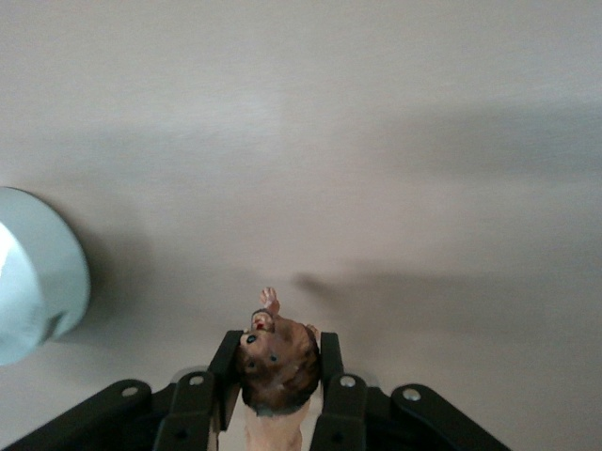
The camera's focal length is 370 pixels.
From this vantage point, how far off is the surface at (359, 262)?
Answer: That's 212 mm.
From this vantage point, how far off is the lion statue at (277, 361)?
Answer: That's 130 mm.
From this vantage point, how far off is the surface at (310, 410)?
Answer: That's 245 mm.
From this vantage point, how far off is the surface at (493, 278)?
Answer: That's 198 mm.
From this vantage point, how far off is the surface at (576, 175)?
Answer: That's 177 mm.
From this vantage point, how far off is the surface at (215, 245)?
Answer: That's 229 mm.
